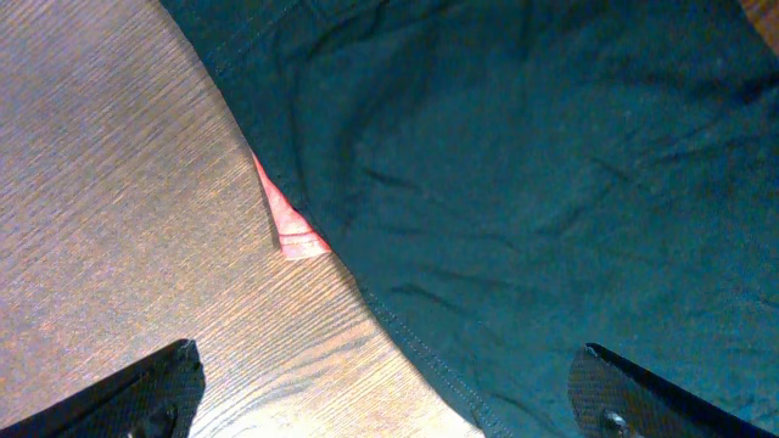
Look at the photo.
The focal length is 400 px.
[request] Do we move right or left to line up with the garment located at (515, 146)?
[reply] right
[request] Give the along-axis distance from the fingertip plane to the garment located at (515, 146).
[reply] 158 millimetres
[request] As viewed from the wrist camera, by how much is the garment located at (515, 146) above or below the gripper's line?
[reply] up by 13 millimetres
